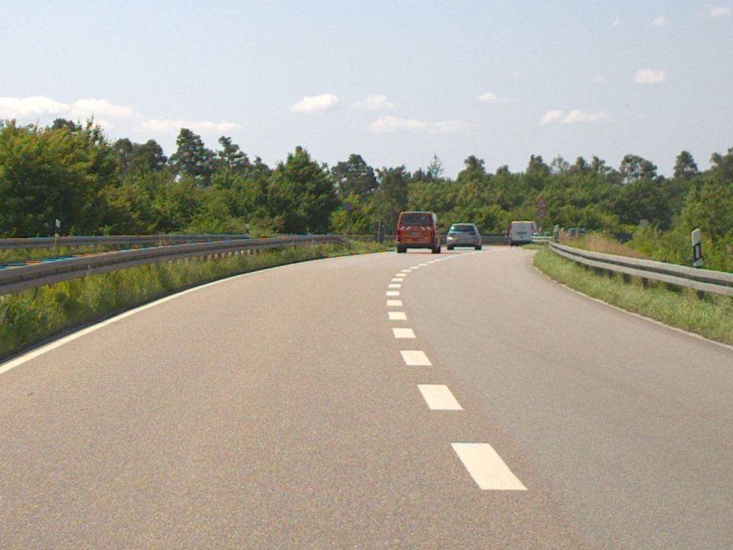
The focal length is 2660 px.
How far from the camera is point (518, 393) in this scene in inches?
885

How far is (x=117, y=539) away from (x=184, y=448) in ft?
15.0

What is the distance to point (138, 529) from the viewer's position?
1262 centimetres

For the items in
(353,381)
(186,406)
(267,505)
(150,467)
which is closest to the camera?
(267,505)

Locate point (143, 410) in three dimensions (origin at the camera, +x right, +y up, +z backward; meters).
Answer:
(-1.67, -1.01, -19.93)

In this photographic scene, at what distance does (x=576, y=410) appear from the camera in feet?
67.8

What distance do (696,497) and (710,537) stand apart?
1.78m

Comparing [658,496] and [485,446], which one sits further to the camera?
[485,446]

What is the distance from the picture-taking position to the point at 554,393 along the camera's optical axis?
2255cm

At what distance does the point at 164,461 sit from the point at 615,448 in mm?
3184

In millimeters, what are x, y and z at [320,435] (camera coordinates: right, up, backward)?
(-310, -1082, -18066)

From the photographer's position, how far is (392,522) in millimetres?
13132

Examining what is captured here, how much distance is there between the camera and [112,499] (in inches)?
548

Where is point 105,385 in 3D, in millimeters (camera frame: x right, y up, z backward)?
(-2222, -936, -22642)

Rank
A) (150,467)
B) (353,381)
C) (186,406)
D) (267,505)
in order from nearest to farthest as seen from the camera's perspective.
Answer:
(267,505) → (150,467) → (186,406) → (353,381)

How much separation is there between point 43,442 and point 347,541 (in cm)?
526

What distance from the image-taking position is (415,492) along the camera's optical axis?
47.6ft

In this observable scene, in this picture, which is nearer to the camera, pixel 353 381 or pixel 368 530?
pixel 368 530

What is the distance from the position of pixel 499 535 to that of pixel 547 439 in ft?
17.9

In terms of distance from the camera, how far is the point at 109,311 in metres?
36.2

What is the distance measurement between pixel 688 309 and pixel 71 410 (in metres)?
21.2

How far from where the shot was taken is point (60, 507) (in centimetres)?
1345

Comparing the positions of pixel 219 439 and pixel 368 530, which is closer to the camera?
pixel 368 530
